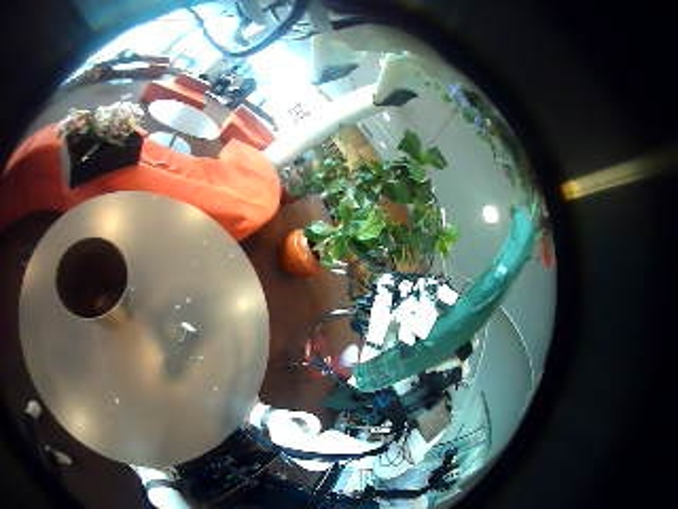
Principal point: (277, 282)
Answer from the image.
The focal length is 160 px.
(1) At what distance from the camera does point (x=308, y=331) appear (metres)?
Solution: The camera sees point (x=308, y=331) at a depth of 2.307 m.
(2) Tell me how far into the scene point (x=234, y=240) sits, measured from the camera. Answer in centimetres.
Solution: Along the camera's viewing axis, point (x=234, y=240) is 69.0 cm out.
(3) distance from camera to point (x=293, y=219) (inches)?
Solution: From where the picture was taken, point (x=293, y=219) is about 125.0 in away.
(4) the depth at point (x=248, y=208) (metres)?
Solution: Relative to the camera, point (x=248, y=208) sits at a depth of 1.447 m.
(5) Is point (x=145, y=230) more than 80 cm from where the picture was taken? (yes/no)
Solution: No.
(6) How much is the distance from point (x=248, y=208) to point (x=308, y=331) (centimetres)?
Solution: In the real scene, point (x=248, y=208) and point (x=308, y=331) are separated by 185.8 cm, point to point.
